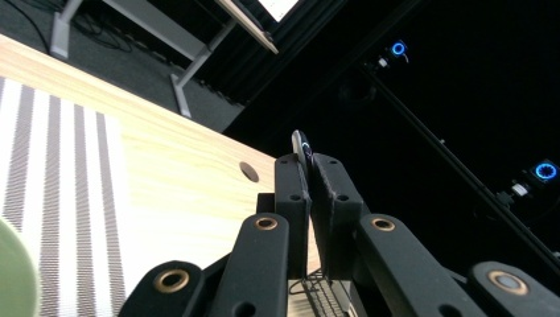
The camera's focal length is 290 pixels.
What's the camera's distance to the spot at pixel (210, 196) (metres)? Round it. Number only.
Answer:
0.40
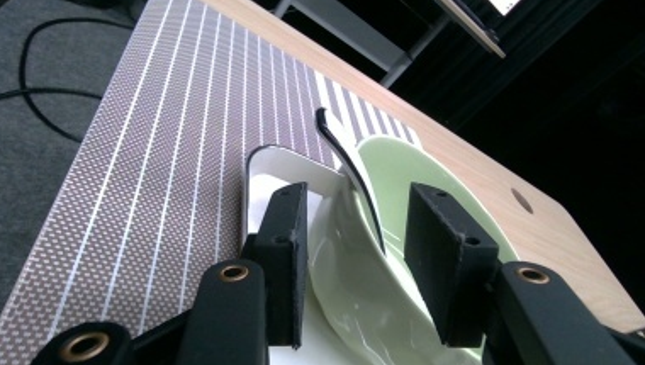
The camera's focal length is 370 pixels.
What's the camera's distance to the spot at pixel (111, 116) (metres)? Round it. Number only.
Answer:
0.18
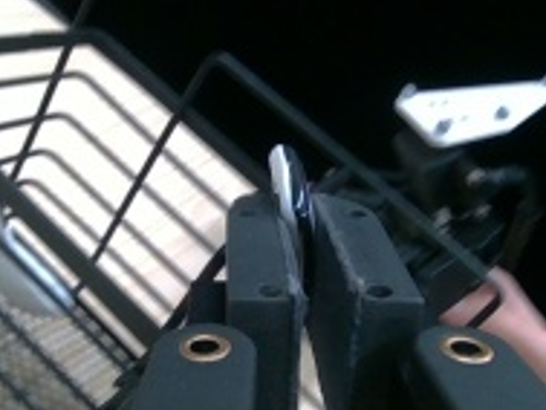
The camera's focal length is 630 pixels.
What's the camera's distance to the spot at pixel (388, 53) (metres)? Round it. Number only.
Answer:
1.17
